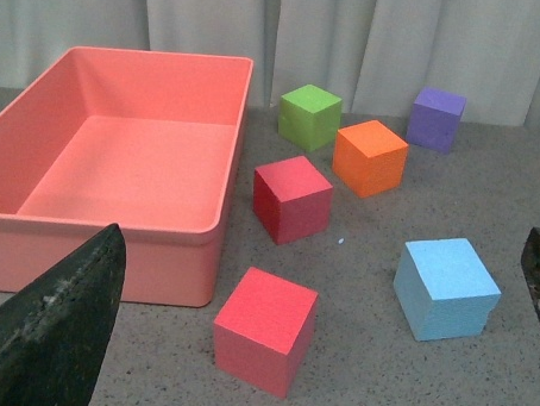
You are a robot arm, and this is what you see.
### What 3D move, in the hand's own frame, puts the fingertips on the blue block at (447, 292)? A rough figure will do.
5 inches right / 9 inches down / 8 inches forward

